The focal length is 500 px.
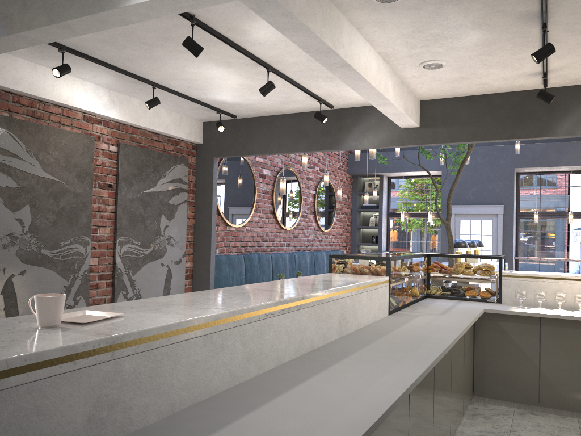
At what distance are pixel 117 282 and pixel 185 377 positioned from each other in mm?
4319

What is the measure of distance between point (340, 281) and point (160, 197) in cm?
363

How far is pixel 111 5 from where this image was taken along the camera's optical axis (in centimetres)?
285

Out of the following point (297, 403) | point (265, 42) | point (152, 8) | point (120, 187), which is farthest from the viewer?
point (120, 187)

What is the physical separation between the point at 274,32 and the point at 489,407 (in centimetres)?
362

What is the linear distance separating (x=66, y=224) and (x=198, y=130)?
2.43 m

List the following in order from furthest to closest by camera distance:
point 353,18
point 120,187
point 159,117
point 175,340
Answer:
point 159,117
point 120,187
point 353,18
point 175,340

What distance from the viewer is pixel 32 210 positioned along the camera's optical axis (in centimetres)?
476

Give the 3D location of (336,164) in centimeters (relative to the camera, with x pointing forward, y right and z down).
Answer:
(1170, 108, -136)

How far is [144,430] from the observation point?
151 cm

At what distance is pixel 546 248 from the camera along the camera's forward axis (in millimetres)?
10994

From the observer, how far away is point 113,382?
1.43 m

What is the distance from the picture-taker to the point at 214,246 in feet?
22.8

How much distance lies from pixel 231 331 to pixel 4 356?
0.91 metres

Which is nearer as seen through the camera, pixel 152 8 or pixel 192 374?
pixel 192 374

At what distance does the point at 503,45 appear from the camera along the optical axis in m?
4.00

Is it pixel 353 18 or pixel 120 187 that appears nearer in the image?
pixel 353 18

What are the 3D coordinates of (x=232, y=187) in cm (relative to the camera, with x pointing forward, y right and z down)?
(781, -90, -55)

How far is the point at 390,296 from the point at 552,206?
8670 millimetres

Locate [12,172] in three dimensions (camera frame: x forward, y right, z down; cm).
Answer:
(458, -253, -45)

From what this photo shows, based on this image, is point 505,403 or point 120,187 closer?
point 505,403

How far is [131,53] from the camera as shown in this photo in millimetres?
4380

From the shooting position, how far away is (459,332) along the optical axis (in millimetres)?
3232
